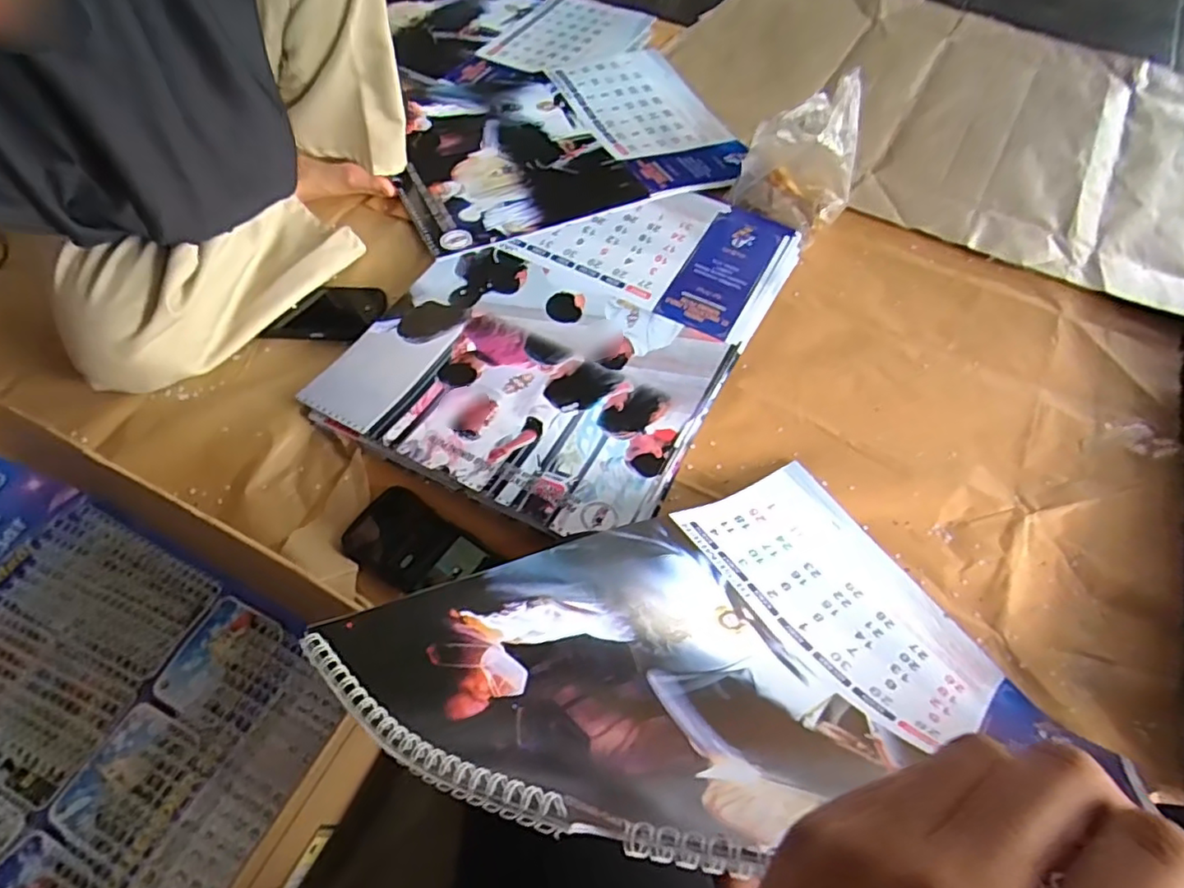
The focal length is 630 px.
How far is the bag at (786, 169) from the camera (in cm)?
80.4
